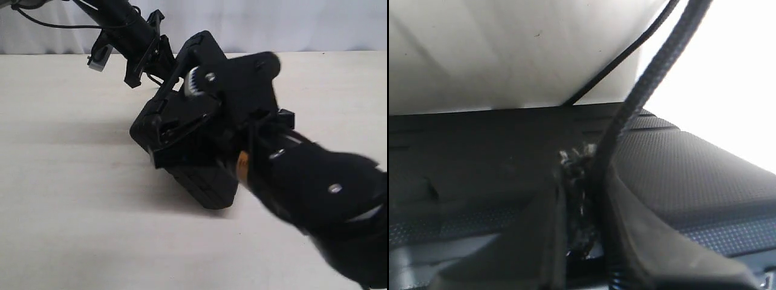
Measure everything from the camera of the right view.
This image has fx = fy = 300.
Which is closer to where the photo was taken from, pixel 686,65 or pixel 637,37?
Pixel 637,37.
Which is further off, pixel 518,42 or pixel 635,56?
Pixel 635,56.
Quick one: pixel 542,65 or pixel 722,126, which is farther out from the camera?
Pixel 722,126.
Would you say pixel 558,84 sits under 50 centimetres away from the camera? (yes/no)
Yes.
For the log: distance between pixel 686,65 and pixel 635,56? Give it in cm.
5.8 centimetres.
